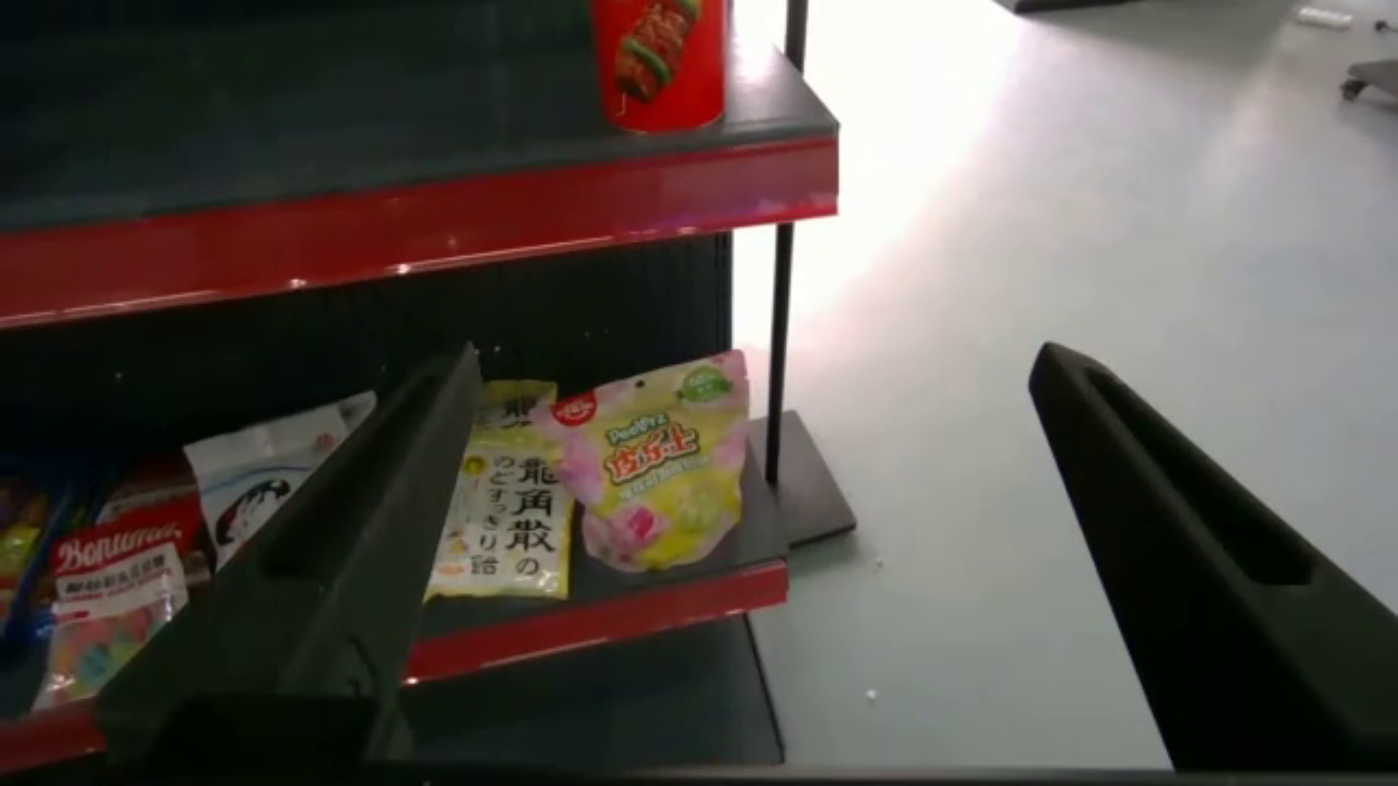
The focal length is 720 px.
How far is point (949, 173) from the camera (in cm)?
216.7
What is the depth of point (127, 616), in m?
0.61
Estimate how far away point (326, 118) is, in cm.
38.8
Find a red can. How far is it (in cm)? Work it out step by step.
Location: (658, 36)
Edge pixels: (599, 66), (724, 66)
Apparent size = 724 - 599 = 125 px
True size ~ 6.0 cm
Depth = focal length * true size / apparent size = 720 * 6.0 / 125 = 34.6 cm
